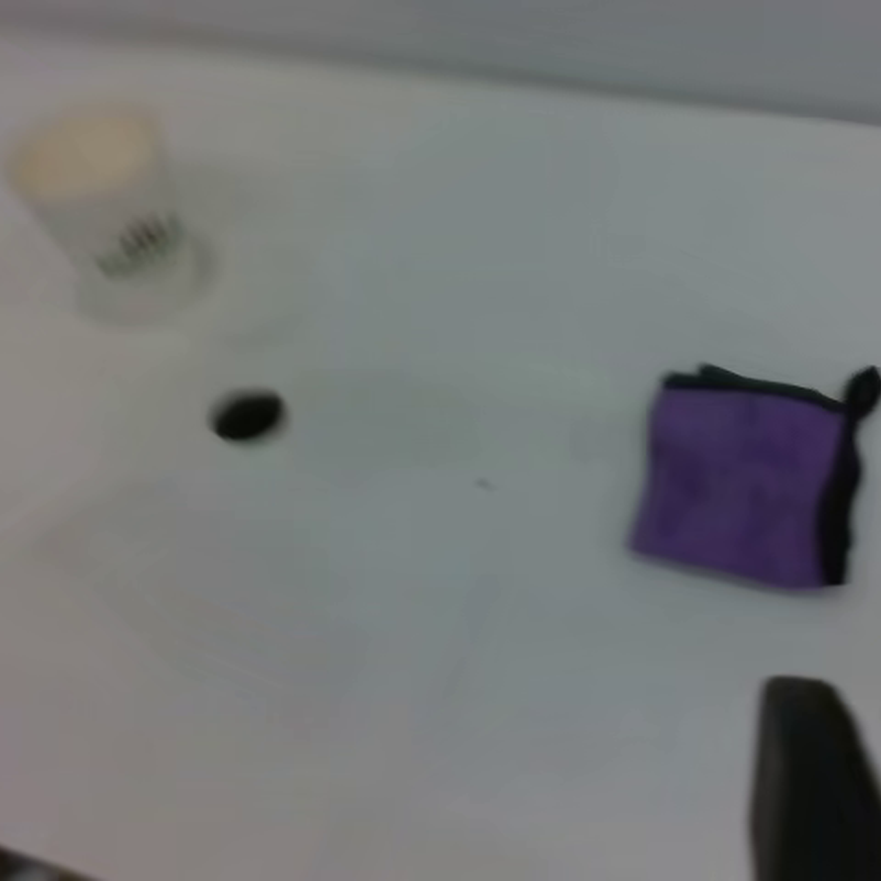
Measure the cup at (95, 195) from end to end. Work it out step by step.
Actual span ~ 12.5 cm
Edge pixels: (71, 112), (131, 316)
Span in the image = sqrt((131 - 71)**2 + (316 - 112)**2) = 213 px
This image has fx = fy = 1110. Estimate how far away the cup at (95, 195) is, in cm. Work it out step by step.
Distance = focal length * actual span / span in the image = 1110 * 12.5 / 213 = 65.1 cm
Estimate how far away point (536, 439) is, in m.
0.62
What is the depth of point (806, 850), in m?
0.09
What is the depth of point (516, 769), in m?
0.51
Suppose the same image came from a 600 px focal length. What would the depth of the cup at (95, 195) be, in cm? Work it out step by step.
Distance = focal length * actual span / span in the image = 600 * 12.5 / 213 = 35.2 cm
